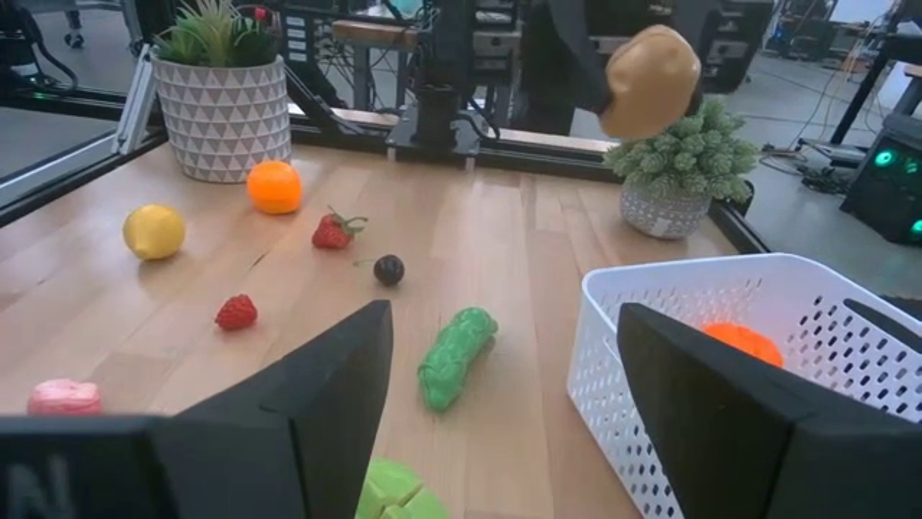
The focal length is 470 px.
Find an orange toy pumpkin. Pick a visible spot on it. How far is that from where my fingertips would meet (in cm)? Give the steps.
Where the fingertips would meet: pixel (504, 336), depth ≈ 10.9 cm
Orange toy pumpkin: pixel (274, 180), depth ≈ 45.8 cm
Forward = object depth − fingertip depth = 45.8 − 10.9 = 34.9 cm
Right of the fingertips ≈ -19.2 cm
Down from the fingertips ≈ -9.3 cm
Total distance = √(forward² + right² + down²) = √(34.9² + (-19.2)² + (-9.3)²) = 40.9 cm
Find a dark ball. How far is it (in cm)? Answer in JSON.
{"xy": [389, 265], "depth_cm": 38.8}
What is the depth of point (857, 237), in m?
2.603
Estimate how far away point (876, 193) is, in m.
2.761
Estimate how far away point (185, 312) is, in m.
0.341
